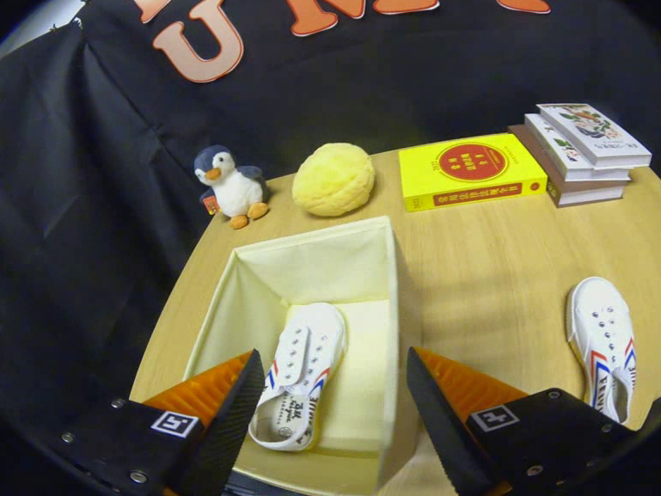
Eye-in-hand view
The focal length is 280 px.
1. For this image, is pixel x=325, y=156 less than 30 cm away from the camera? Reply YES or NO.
NO.
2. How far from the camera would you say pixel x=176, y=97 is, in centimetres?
Roughly 70.1 cm.
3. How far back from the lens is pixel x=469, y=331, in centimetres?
Roughly 29.7 cm.
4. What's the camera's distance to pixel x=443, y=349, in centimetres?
Roughly 29.5 cm.
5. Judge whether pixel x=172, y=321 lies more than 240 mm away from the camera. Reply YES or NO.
YES.
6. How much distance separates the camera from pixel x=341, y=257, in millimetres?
Roughly 302 mm.
